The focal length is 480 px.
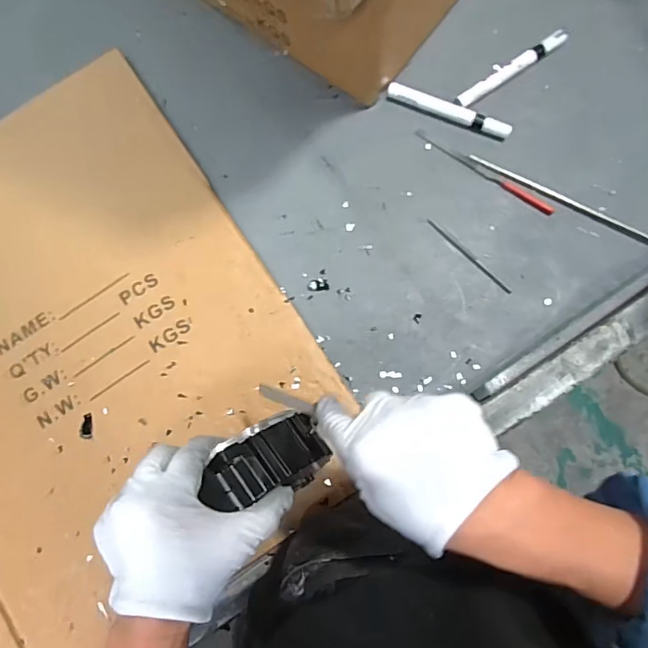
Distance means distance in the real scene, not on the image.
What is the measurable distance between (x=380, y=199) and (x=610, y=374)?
0.99 meters

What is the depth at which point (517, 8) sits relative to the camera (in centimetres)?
60.4

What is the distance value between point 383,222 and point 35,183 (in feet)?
1.32

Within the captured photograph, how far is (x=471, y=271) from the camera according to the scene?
0.55 meters

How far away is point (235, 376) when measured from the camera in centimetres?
52.0

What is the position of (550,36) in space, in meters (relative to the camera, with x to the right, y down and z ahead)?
(0.253, -0.321, 0.584)

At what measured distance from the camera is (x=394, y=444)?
10.57 inches

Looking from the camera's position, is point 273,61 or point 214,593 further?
point 273,61

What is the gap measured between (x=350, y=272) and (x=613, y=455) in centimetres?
105.2

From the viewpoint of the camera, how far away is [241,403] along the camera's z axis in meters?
0.51

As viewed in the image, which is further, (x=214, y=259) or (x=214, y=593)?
(x=214, y=259)

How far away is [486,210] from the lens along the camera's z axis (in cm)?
55.5

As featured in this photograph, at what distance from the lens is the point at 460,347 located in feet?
1.73

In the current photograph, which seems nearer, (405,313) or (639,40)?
(405,313)

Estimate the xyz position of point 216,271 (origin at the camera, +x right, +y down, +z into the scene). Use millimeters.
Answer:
(-122, -56, 543)

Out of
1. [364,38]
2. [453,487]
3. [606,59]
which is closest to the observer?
[453,487]

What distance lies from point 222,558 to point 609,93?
639 millimetres

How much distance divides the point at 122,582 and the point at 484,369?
39.6 cm

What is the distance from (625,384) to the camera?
4.093 feet

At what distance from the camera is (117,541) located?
28.4 cm

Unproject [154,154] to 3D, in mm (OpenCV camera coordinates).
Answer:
(-196, -192, 566)

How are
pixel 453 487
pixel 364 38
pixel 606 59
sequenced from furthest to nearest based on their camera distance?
pixel 606 59 → pixel 364 38 → pixel 453 487

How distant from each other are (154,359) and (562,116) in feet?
1.75
